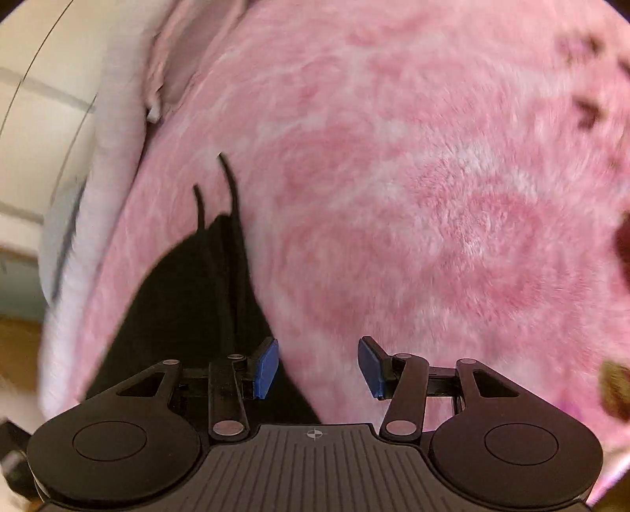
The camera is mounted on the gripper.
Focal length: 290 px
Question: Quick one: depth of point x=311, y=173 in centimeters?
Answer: 25 centimeters

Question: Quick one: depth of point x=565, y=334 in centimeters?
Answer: 11 centimeters

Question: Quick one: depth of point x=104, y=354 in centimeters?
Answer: 55 centimeters

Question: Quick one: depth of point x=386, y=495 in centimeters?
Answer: 4 centimeters

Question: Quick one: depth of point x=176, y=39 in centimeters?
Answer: 46 centimeters

